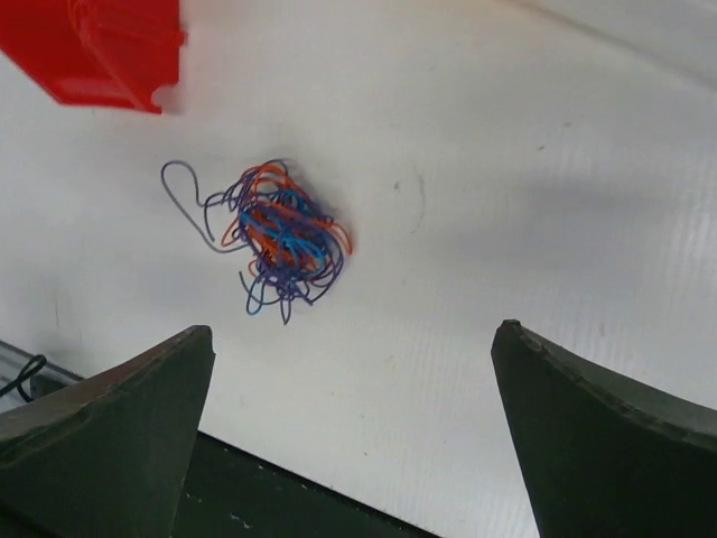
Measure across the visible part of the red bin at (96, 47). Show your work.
Physical size ~ 12.8 cm
Edge pixels: (8, 56), (178, 56)
Size in pixels = 178 - 8 = 170 px
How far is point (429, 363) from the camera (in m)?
0.312
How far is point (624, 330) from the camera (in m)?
0.253
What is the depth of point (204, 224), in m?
0.388
